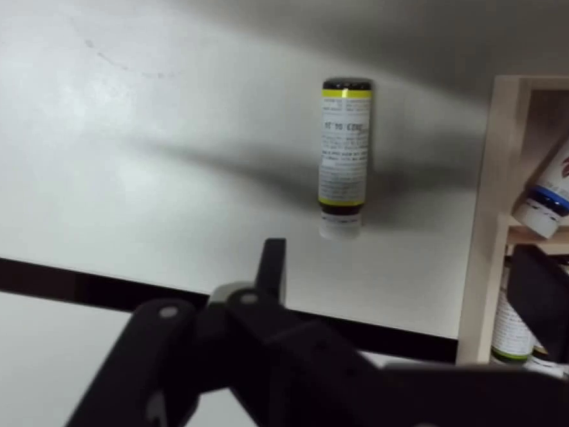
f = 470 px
the depth at the surface at x=414, y=212? 10.2 inches
At what distance from the camera does the surface at x=46, y=271 appear? 10.2 inches
Distance from camera: which is greater, the surface at x=523, y=317 or the surface at x=53, y=417? the surface at x=53, y=417
How far away does the surface at x=340, y=42 sit from the point where this was shot? 9.1 inches
Tell me the distance from the viewpoint to the surface at x=508, y=254. 9.8 inches
How much distance separates the camera from the surface at x=355, y=244? 10.4 inches
Distance from the surface at x=414, y=212 to the surface at x=46, y=271? 7.9 inches
